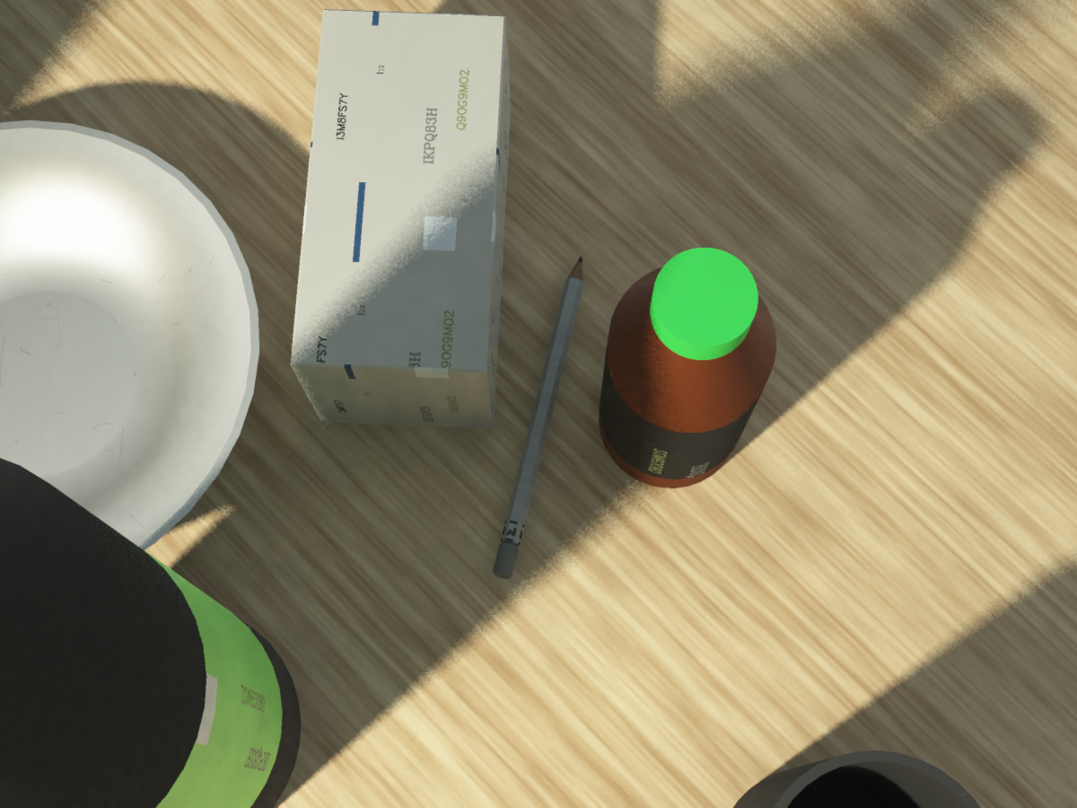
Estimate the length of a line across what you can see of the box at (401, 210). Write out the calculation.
Real size ≈ 14.5 cm
Edge pixels: (390, 423), (412, 13)
Size in the image = √((412 - 390)² + (423 - 13)²) = 411 px
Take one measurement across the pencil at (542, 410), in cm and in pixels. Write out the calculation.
Real size ≈ 12.5 cm
Edge pixels: (501, 577), (581, 257)
Size in the image = √((581 - 501)² + (577 - 257)²) = 330 px
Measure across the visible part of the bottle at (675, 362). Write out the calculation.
Real size ≈ 5.1 cm
Edge pixels: (608, 331), (757, 401)
Size in the image = √((757 - 608)² + (401 - 331)²) = 165 px
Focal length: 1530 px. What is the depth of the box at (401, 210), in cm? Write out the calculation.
Distance = focal length × real size / size in the image = 1530 × 14.5 / 411 = 54.0 cm
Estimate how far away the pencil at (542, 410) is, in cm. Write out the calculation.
Distance = focal length × real size / size in the image = 1530 × 12.5 / 330 = 58.0 cm
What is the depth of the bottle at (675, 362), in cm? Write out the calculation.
Distance = focal length × real size / size in the image = 1530 × 5.1 / 165 = 47.3 cm
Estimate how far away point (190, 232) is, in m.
0.558
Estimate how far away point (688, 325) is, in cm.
43.4
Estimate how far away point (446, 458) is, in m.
0.561
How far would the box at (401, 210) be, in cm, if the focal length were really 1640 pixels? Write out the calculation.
Distance = focal length × real size / size in the image = 1640 × 14.5 / 411 = 57.9 cm
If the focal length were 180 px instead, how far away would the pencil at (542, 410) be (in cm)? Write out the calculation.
Distance = focal length × real size / size in the image = 180 × 12.5 / 330 = 6.8 cm
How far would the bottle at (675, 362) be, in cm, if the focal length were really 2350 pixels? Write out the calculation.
Distance = focal length × real size / size in the image = 2350 × 5.1 / 165 = 72.6 cm
